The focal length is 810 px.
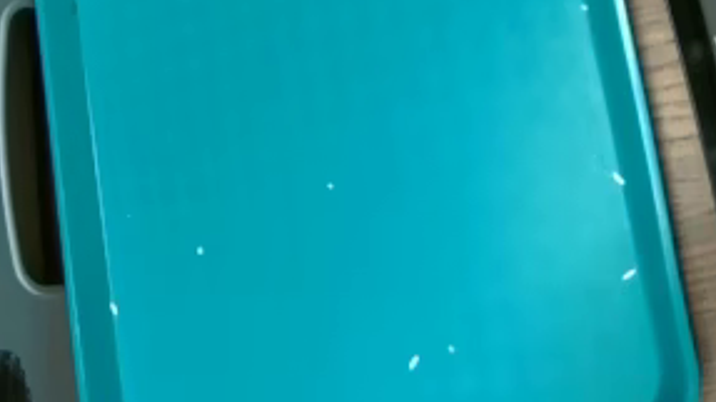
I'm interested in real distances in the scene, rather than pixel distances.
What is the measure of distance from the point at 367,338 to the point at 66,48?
22.7 centimetres

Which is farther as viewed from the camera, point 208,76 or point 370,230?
point 208,76

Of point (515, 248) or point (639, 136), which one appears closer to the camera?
point (639, 136)

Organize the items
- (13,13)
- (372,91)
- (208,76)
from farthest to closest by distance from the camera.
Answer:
1. (13,13)
2. (208,76)
3. (372,91)

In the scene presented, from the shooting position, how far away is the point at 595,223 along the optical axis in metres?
0.323

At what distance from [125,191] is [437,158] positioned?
175 millimetres

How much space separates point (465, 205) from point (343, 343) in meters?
0.086

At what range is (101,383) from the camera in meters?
0.437

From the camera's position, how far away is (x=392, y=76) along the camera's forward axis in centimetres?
36.0

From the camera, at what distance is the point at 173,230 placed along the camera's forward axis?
420 mm

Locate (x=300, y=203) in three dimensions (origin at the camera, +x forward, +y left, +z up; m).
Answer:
(0.385, 0.026, 0.000)

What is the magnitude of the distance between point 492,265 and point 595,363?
0.183ft

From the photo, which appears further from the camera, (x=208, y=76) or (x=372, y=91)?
(x=208, y=76)

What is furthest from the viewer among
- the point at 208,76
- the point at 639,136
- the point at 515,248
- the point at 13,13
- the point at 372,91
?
the point at 13,13

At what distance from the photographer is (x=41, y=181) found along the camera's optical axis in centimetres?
44.4

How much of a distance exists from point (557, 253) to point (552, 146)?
4.4 centimetres

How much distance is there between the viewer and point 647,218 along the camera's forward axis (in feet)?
1.015

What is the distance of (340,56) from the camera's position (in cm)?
37.2

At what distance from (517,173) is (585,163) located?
28mm

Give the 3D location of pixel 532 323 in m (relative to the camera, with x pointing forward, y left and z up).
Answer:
(0.337, -0.072, -0.050)

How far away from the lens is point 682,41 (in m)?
0.298

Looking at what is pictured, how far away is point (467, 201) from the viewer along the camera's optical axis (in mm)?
347

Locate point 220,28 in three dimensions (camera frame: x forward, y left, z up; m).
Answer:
(0.401, 0.068, 0.086)
